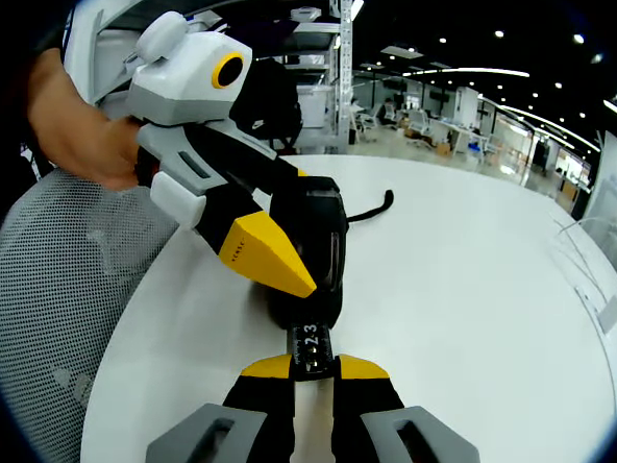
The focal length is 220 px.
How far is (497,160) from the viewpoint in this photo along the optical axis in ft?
10.171

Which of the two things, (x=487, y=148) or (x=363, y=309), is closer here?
(x=363, y=309)

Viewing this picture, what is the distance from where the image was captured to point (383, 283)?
0.178m

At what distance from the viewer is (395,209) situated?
11.10 inches

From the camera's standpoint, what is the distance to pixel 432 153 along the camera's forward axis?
321.4cm

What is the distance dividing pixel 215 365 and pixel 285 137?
3.526ft

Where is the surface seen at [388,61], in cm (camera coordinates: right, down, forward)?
(191.9, -431.3, 403.6)

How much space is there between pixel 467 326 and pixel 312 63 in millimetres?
2577

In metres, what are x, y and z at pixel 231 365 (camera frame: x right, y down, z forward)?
(-0.052, 0.087, 0.120)

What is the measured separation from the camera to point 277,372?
0.078 m

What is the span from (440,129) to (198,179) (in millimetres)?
4718

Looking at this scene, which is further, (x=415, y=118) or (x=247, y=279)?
(x=415, y=118)

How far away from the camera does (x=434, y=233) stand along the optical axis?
0.237 m

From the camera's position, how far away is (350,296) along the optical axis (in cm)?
16.8

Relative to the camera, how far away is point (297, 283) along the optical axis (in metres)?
0.109

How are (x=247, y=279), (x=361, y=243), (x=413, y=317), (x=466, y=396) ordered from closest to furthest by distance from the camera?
(x=466, y=396) < (x=413, y=317) < (x=247, y=279) < (x=361, y=243)

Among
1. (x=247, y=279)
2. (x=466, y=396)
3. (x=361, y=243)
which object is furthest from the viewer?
(x=361, y=243)

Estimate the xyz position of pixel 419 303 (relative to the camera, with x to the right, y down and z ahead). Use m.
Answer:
(0.091, 0.058, 0.157)

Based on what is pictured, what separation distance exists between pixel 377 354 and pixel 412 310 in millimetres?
49

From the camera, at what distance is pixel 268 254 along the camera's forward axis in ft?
0.342

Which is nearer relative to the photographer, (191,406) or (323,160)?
(191,406)

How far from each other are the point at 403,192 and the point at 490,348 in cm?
26.5

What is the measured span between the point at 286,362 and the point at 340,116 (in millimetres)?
1035
